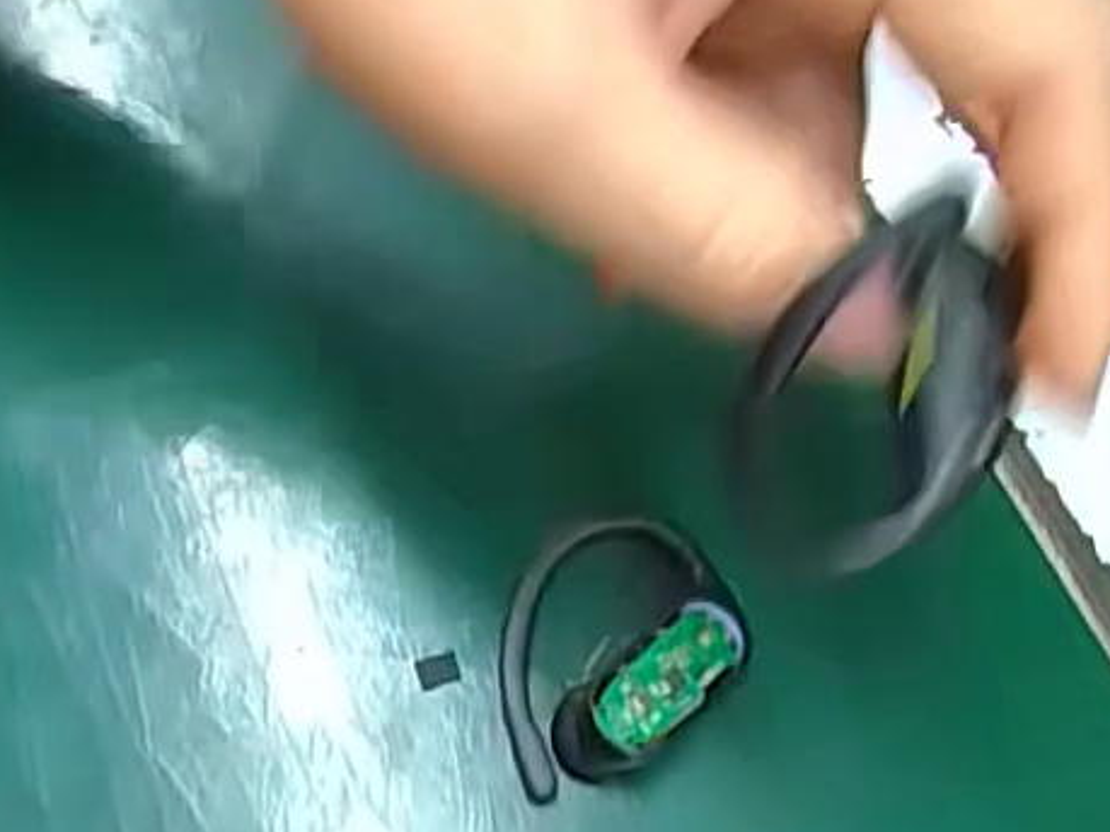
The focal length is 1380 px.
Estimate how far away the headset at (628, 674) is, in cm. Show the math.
Opposite edges: (616, 518), (616, 780)
Physical size ≈ 4.4 cm
Size in pixels = 780 − 518 = 262 px
Distance from the camera = focal length × physical size / size in pixels = 1380 × 4.4 / 262 = 23.2 cm
